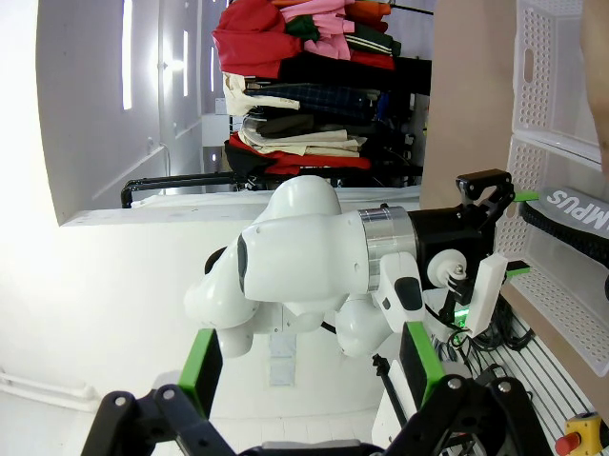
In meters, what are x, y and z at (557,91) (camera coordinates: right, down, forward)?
(0.378, -0.206, 0.391)

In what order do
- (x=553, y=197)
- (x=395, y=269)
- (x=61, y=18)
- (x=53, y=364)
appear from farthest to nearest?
(x=53, y=364) → (x=61, y=18) → (x=553, y=197) → (x=395, y=269)

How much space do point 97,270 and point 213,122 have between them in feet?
16.134

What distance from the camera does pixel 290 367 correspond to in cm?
223.9

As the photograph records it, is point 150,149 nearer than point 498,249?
No

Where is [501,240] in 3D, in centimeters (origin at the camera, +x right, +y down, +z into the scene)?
(31.7, 1.9, 49.5)

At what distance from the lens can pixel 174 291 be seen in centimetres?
195.5

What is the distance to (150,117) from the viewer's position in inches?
138.77

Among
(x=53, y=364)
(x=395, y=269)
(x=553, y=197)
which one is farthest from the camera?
(x=53, y=364)

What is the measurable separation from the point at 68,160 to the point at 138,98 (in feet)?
5.022

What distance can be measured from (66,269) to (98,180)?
80.1cm

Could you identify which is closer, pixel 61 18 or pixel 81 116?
pixel 61 18

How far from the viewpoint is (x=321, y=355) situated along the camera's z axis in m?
2.216

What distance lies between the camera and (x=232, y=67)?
64.85 inches

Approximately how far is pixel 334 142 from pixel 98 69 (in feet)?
6.401

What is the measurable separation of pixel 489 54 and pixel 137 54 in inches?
136.11

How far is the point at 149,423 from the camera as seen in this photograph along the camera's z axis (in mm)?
87

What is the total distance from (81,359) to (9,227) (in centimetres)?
113.2

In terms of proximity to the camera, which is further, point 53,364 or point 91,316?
point 53,364

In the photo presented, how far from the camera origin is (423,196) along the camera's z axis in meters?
0.911

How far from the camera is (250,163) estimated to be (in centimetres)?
197.7

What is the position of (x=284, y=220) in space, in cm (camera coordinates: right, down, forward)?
(-1.9, -0.7, 33.5)

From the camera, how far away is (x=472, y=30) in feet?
1.914
